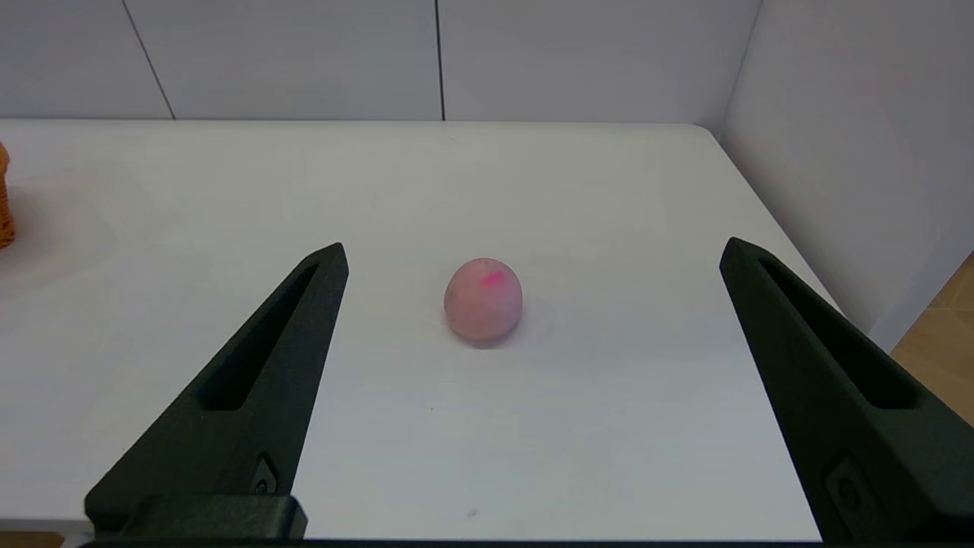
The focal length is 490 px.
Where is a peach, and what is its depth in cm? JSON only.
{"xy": [483, 299], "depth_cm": 32.7}
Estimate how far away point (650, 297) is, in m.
0.400
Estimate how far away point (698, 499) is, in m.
0.269
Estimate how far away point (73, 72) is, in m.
0.665
